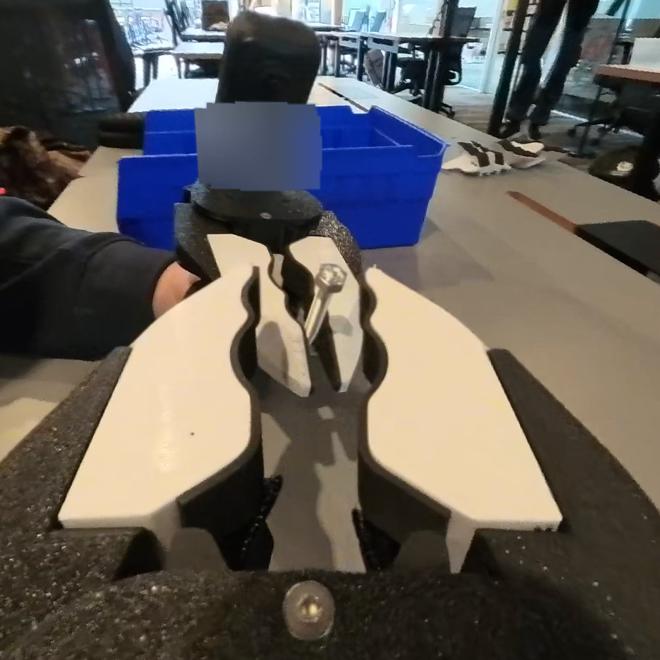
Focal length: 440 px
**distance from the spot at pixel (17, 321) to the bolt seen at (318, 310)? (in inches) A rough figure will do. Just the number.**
9

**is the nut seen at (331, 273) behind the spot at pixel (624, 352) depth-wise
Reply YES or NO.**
NO

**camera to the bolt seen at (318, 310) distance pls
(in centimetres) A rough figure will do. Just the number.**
16

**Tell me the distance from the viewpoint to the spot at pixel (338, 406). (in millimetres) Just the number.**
271

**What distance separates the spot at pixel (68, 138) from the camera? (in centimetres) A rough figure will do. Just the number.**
126

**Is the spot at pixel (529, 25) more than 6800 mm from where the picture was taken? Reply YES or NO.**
NO

